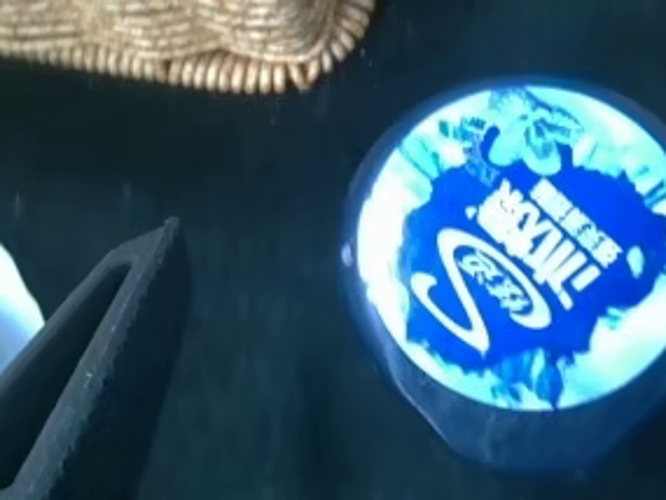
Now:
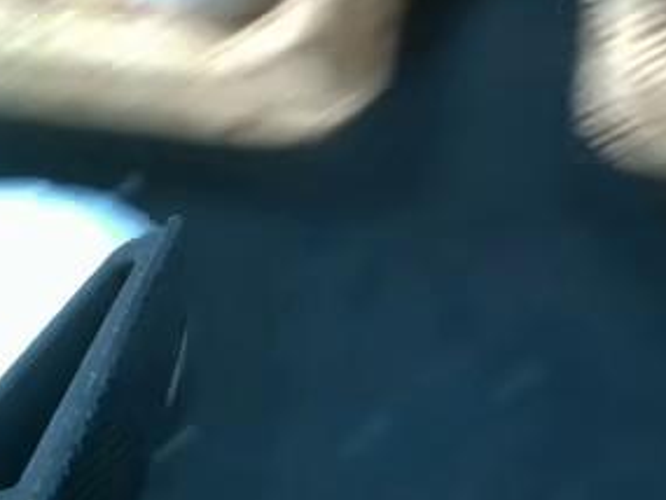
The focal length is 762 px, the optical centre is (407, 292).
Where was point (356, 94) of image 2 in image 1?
[343, 28]
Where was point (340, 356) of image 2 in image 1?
[315, 429]
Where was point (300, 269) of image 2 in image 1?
[252, 297]
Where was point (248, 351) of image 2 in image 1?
[174, 419]
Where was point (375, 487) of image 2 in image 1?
out of view
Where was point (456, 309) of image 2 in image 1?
hidden
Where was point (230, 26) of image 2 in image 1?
out of view
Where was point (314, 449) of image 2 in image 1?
out of view
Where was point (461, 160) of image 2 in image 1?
hidden
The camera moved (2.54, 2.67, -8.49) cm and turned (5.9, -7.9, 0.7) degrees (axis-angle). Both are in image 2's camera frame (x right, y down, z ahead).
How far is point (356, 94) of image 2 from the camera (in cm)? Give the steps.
Same point in image 1: (343, 28)
Lens distortion: small
Without the rotation = (343, 28) rotated by (-5.9, 7.9, -0.7) degrees = (446, 114)
Disparity in x = 446 - 356 = 90 px
Pixels from centre = 446 - 407 = 39 px
Depth = (focal length × move right - pixels from centre × move ahead) / disparity = (762 × 2.54 - 39 × (-8.49)) / 90 = (1935.48 - (-331.11)) / 90 = 2266.59 / 90 = 25.2 cm
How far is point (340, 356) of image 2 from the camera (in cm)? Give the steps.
Same point in image 1: (315, 429)
Lens distortion: small
Without the rotation = (315, 429) rotated by (-5.9, 7.9, -0.7) degrees = (422, 511)
Disparity in y = 511 - 356 = 155 px
Pixels from centre = 511 - 292 = 219 px
Depth = (focal length × move down - pixels from centre × move ahead) / disparity = (762 × 2.67 - 219 × (-8.49)) / 155 = (2034.54 - (-1859.31)) / 155 = 3893.85 / 155 = 25.1 cm
